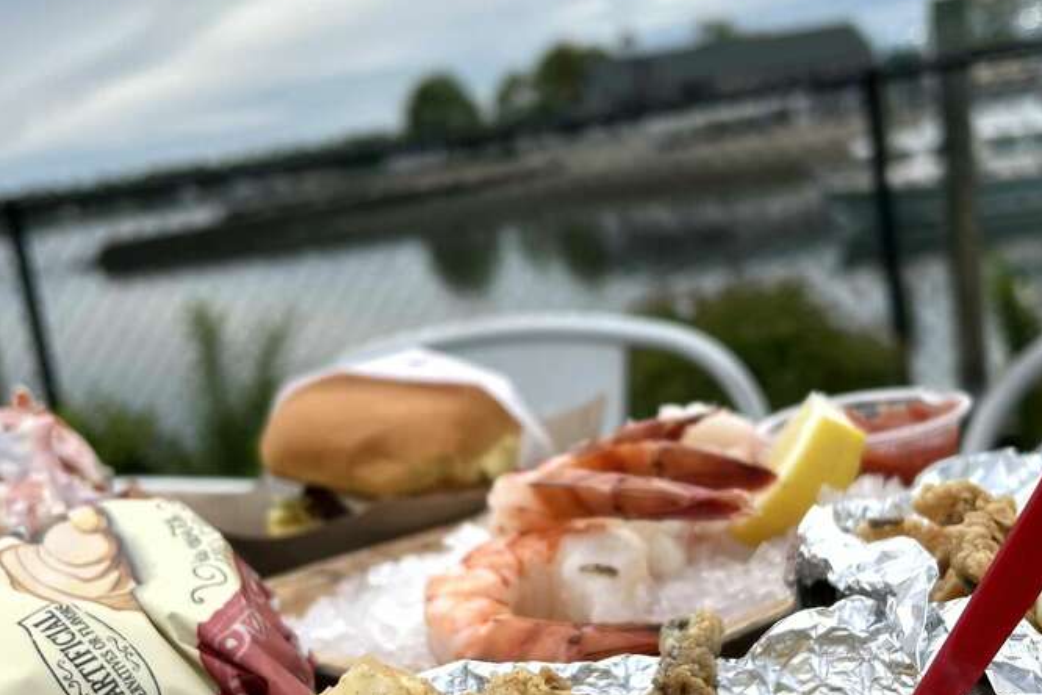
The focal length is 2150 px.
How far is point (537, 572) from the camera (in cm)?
56.1
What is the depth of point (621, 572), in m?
0.554
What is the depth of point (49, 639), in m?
0.460
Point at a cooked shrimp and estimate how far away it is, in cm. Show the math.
Location: (629, 481)
Endpoints: (487, 498), (768, 467)
Apparent size = √((768 - 487)² + (498 - 467)²) = 283 px
Actual size ≈ 7.7 cm
Distance = focal length × actual size / apparent size = 2150 × 7.7 / 283 = 58.5 cm
